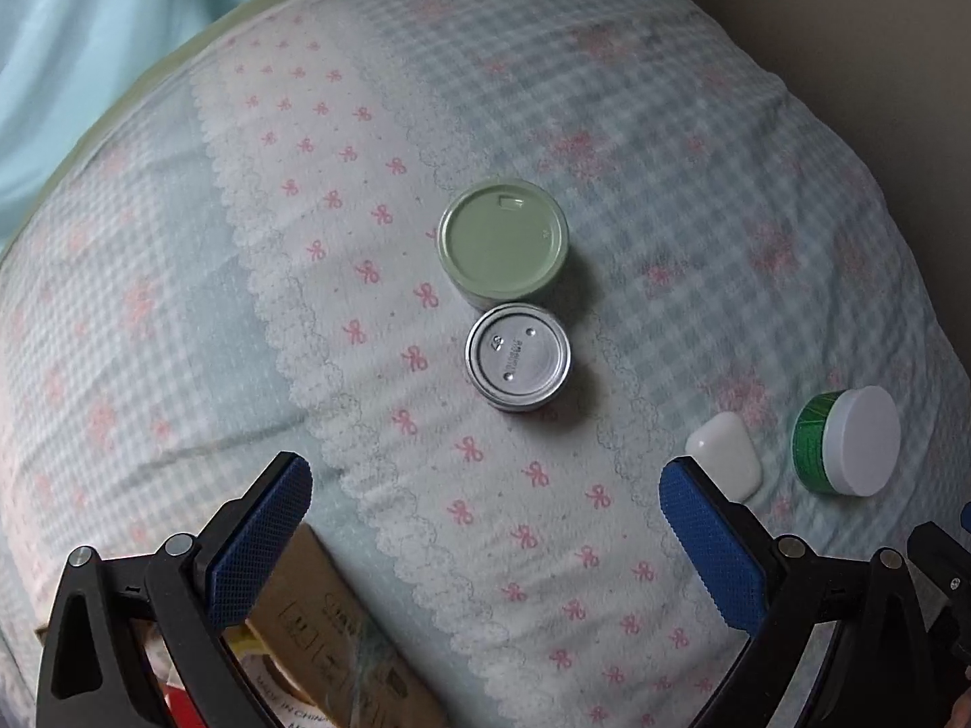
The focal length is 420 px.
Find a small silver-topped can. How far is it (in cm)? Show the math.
Location: (519, 345)
Endpoints: (518, 302), (518, 411)
Span in the image = 411 − 302 = 109 px
Actual span ≈ 5.4 cm
Depth = focal length × actual span ÷ span in the image = 420 × 5.4 ÷ 109 = 20.8 cm
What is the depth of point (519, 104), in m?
0.265
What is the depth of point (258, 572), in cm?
7.7
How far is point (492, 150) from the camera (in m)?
0.258
